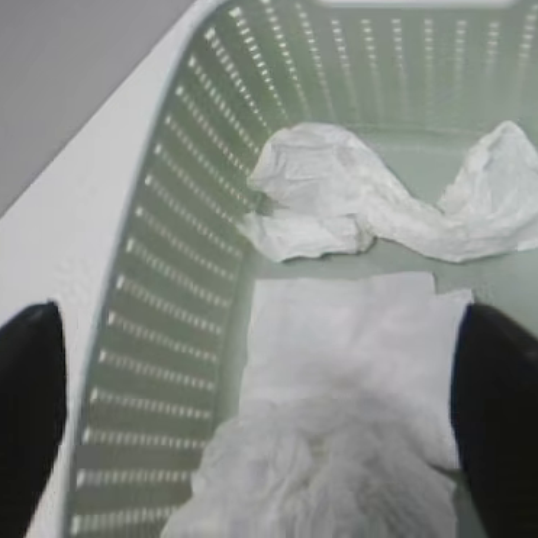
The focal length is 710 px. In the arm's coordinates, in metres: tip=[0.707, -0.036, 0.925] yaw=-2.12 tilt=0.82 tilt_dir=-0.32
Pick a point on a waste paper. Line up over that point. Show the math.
Waste paper: pixel (385, 205)
Going straight down, the gripper lands at: (346, 433)
Error right in the image ≈ 0.019 m
Error up in the image ≈ 0.088 m
Image right, in the arm's axes = (cos(yaw), sin(yaw)) = (cos(-2.12), sin(-2.12)) = (-0.522, -0.853)
Image up, in the arm's axes = (-sin(yaw), cos(yaw)) = (0.853, -0.522)
Move = error right × image right + error up × image up = 0.019 × (-0.522, -0.853) + 0.088 × (0.853, -0.522) = (0.065, -0.062) m
Goal = tip + move = (0.707, -0.036) + (0.065, -0.062) = (0.772, -0.098) m
Distance to move = √(0.065² + (-0.062)²) = 0.090 m
Already lined up (within 0.02 m)? 0.090 ≥ 0.02, so no
